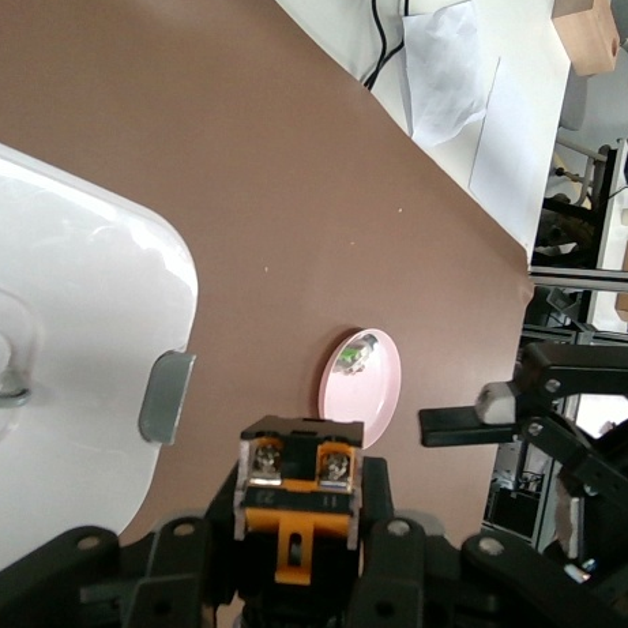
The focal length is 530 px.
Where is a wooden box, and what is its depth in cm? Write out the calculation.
Position in the image: (583, 18)
Edge pixels: (560, 35), (613, 18)
Size in the image = sqrt((613 - 560)^2 + (35 - 18)^2) = 56 px
Actual size ≈ 14.1 cm
Depth = focal length * actual size / size in the image = 530 * 14.1 / 56 = 133.4 cm
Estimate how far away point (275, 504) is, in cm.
12.6
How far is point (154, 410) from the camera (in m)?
0.353
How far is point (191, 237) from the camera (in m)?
0.542
